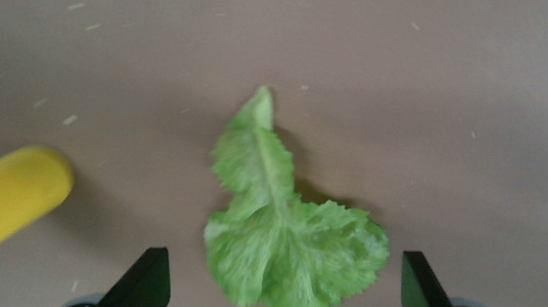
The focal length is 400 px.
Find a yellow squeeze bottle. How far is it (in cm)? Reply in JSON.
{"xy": [28, 182], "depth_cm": 24.3}
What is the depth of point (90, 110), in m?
0.270
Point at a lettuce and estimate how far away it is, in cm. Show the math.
Position in the image: (286, 254)
Edges: (213, 151), (338, 304)
Apparent size = sqrt((338 - 213)^2 + (304 - 151)^2) = 198 px
Actual size ≈ 14.6 cm
Depth = focal length * actual size / apparent size = 400 * 14.6 / 198 = 29.5 cm
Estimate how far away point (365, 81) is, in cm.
25.3
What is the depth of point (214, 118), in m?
0.266
